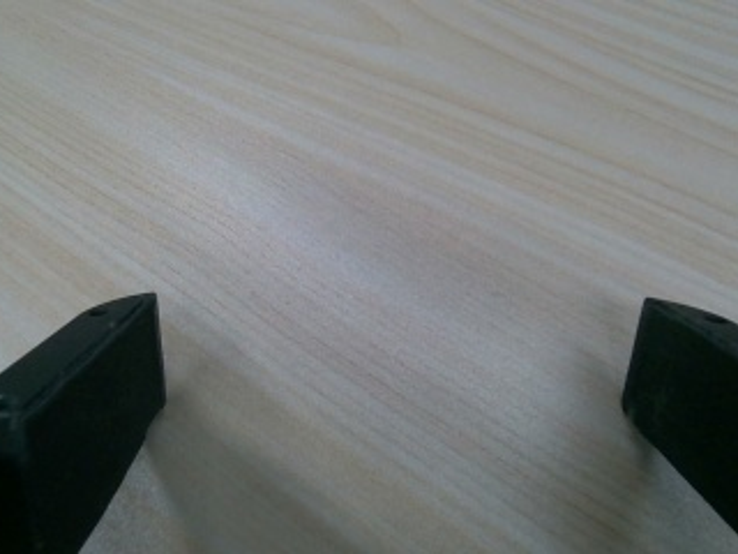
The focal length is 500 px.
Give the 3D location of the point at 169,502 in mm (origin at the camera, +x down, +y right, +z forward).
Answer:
(41, -36, 89)

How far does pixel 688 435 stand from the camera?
0.075 meters

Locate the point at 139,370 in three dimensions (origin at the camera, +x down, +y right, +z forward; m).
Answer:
(0.014, -0.034, 0.072)

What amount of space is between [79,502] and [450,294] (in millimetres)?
78

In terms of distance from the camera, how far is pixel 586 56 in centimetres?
14.8

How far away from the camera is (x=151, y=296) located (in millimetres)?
78

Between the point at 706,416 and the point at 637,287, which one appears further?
the point at 637,287

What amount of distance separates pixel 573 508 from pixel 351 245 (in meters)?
0.068

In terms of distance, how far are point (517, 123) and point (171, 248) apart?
0.094 metres

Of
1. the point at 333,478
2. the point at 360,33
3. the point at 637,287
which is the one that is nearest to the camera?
the point at 333,478

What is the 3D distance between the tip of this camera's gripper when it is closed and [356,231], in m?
0.018

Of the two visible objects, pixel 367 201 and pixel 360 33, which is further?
pixel 360 33

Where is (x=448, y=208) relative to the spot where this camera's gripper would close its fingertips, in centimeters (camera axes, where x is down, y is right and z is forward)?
(-2.3, 1.6, 0.8)

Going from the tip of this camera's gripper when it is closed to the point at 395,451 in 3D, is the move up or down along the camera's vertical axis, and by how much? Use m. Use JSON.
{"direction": "down", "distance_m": 0.026}

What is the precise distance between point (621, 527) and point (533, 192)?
73mm

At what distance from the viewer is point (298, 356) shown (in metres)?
0.103

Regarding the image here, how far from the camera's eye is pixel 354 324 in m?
0.106

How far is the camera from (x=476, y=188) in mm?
124

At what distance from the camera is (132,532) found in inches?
3.40

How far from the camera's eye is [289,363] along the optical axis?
0.102 metres

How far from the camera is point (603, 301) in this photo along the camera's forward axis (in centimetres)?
11.1

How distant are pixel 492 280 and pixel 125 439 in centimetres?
7.9

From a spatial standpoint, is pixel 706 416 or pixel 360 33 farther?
pixel 360 33

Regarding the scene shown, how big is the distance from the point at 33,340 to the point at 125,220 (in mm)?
33

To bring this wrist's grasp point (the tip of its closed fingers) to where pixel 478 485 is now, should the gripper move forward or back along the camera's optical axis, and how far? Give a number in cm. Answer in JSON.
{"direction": "back", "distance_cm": 2.0}

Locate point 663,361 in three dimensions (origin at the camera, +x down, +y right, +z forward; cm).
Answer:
(1.3, 4.5, 7.9)

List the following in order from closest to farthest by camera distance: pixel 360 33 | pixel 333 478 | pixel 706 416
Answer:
pixel 706 416
pixel 333 478
pixel 360 33
